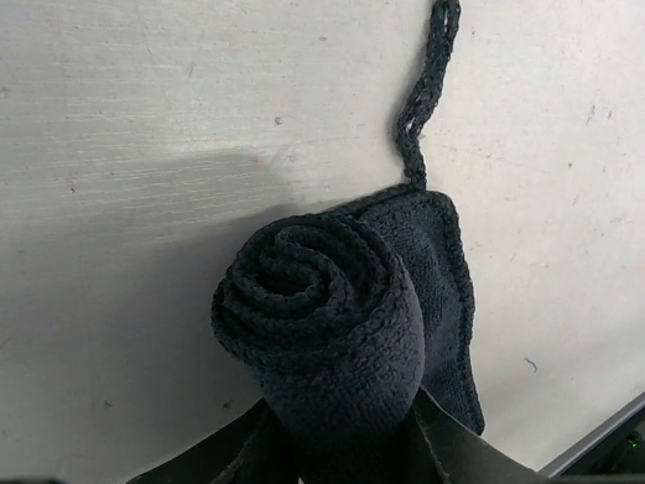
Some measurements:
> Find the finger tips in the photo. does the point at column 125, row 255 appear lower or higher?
higher
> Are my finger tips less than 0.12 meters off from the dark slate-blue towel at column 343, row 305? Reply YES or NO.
YES
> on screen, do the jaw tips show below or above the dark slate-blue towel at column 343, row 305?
below
